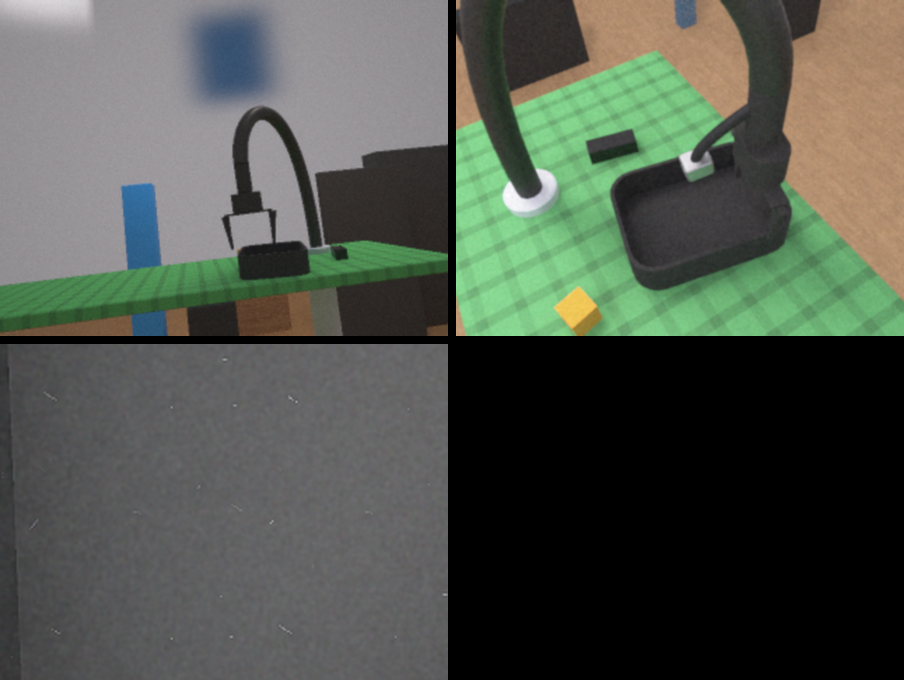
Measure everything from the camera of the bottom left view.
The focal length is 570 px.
viewer distance to the bin @ [287, 526]	175 millimetres
viewer distance to pixel [17, 386]	164 millimetres
viewer distance to pixel [4, 594]	156 millimetres
viewer distance to pixel [180, 442]	170 millimetres
viewer distance to pixel [289, 372]	170 millimetres
viewer distance to pixel [50, 622]	172 millimetres
pixel [342, 418] depth value	173 millimetres
